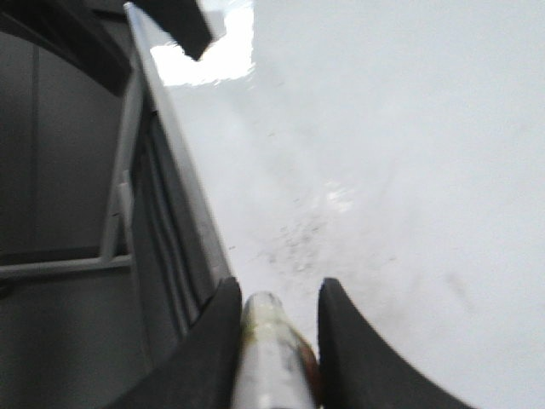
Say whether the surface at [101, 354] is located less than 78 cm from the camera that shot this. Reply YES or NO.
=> NO
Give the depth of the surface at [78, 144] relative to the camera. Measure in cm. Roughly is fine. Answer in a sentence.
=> Along the camera's viewing axis, the surface at [78, 144] is 102 cm out.
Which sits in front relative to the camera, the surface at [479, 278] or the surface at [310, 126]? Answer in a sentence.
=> Of the surface at [310, 126] and the surface at [479, 278], the one nearer the lens is the surface at [479, 278].
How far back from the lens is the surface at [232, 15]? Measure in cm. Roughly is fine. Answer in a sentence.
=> The surface at [232, 15] is at a depth of 57 cm.
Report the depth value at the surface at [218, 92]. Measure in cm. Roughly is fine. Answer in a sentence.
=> The picture puts the surface at [218, 92] at a depth of 51 cm.
